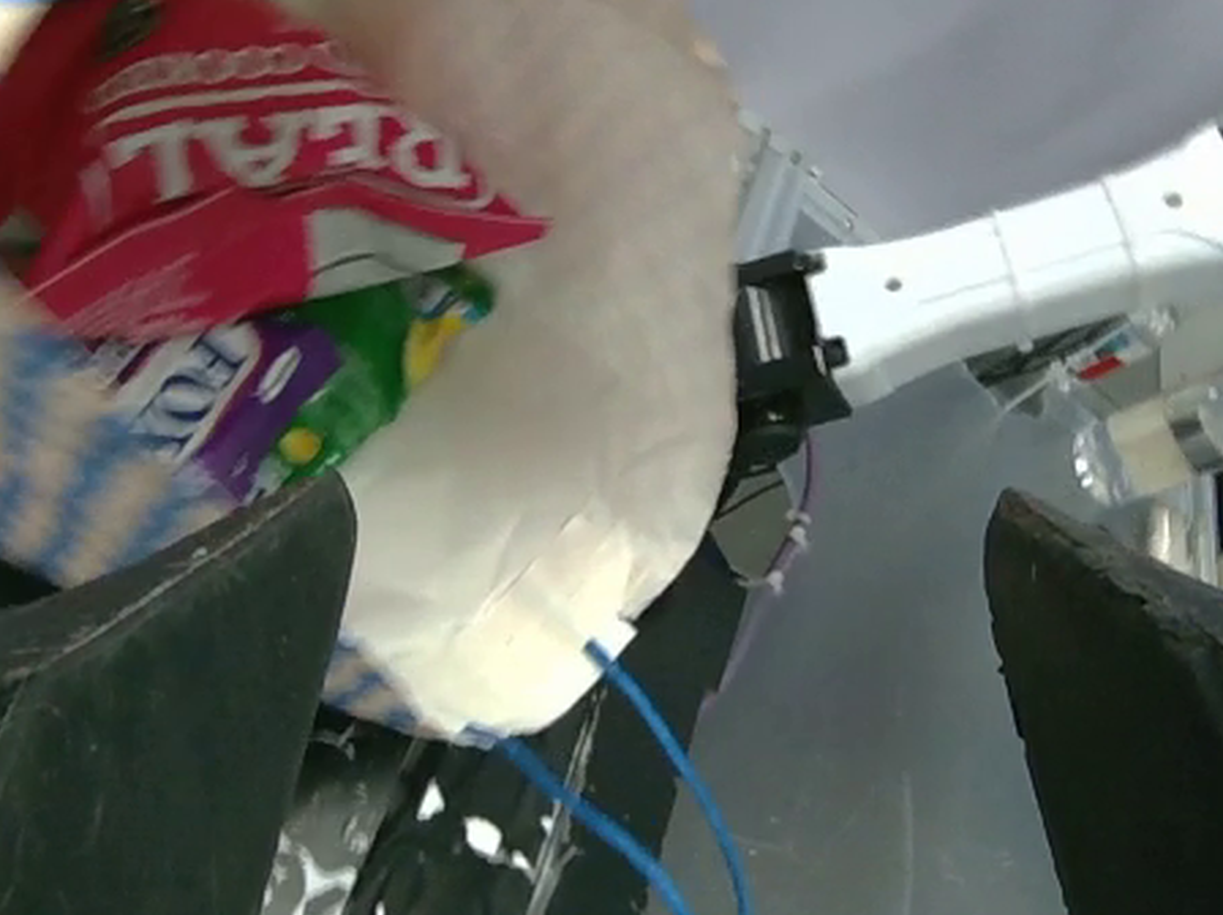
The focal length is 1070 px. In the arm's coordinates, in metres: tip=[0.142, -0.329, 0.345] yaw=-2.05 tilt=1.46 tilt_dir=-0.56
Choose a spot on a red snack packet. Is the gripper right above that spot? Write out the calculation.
Red snack packet: pixel (208, 170)
Where the gripper would land: (112, 825)
Error right in the picture: about -0.049 m (as if seen from straight overhead; perspective puts the point's pixel right of the landing spot)
Error up in the picture: about 0.177 m
Picture right, in the arm's axes = (cos(yaw), sin(yaw)) = (cos(-2.05), sin(-2.05)) = (-0.461, -0.887)
Picture up, in the arm's axes = (-sin(yaw), cos(yaw)) = (0.887, -0.461)
Move = error right * picture right + error up * picture up = -0.049 * (-0.461, -0.887) + 0.177 * (0.887, -0.461) = (0.180, -0.038) m
New position = tip + move = (0.142, -0.329) + (0.180, -0.038) = (0.322, -0.367) m
Length of the move = sqrt(0.180^2 + (-0.038)^2) = 0.184 m
Lined up (within 0.02 m)? 0.184 >= 0.02, so no
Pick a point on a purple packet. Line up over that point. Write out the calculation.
Purple packet: pixel (213, 396)
Where the gripper would land: (112, 825)
Error right in the picture: about -0.017 m (as if seen from straight overhead; perspective puts the point's pixel right of the landing spot)
Error up in the picture: about 0.137 m
Picture right, in the arm's axes = (cos(yaw), sin(yaw)) = (cos(-2.05), sin(-2.05)) = (-0.461, -0.887)
Picture up, in the arm's axes = (-sin(yaw), cos(yaw)) = (0.887, -0.461)
Move = error right * picture right + error up * picture up = -0.017 * (-0.461, -0.887) + 0.137 * (0.887, -0.461) = (0.129, -0.048) m
New position = tip + move = (0.142, -0.329) + (0.129, -0.048) = (0.271, -0.377) m
Length of the move = sqrt(0.129^2 + (-0.048)^2) = 0.138 m
Lined up before the move (within 0.02 m)? 0.138 >= 0.02, so no
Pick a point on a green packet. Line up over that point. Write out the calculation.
Green packet: pixel (396, 328)
Where the gripper would land: (112, 825)
Error right in the picture: about 0.049 m
Error up in the picture: about 0.201 m
Picture right, in the arm's axes = (cos(yaw), sin(yaw)) = (cos(-2.05), sin(-2.05)) = (-0.461, -0.887)
Picture up, in the arm's axes = (-sin(yaw), cos(yaw)) = (0.887, -0.461)
Move = error right * picture right + error up * picture up = 0.049 * (-0.461, -0.887) + 0.201 * (0.887, -0.461) = (0.156, -0.136) m
New position = tip + move = (0.142, -0.329) + (0.156, -0.136) = (0.298, -0.465) m
Length of the move = sqrt(0.156^2 + (-0.136)^2) = 0.207 m
Lined up before the move (within 0.02 m)? 0.207 >= 0.02, so no
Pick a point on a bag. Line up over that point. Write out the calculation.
Bag: pixel (565, 456)
Where the gripper would land: (112, 825)
Error right in the picture: about 0.124 m
Error up in the picture: about 0.152 m
Picture right, in the arm's axes = (cos(yaw), sin(yaw)) = (cos(-2.05), sin(-2.05)) = (-0.461, -0.887)
Picture up, in the arm's axes = (-sin(yaw), cos(yaw)) = (0.887, -0.461)
Move = error right * picture right + error up * picture up = 0.124 * (-0.461, -0.887) + 0.152 * (0.887, -0.461) = (0.078, -0.180) m
New position = tip + move = (0.142, -0.329) + (0.078, -0.180) = (0.220, -0.509) m
Length of the move = sqrt(0.078^2 + (-0.180)^2) = 0.196 m
Lined up before the move (within 0.02 m)? 0.196 >= 0.02, so no
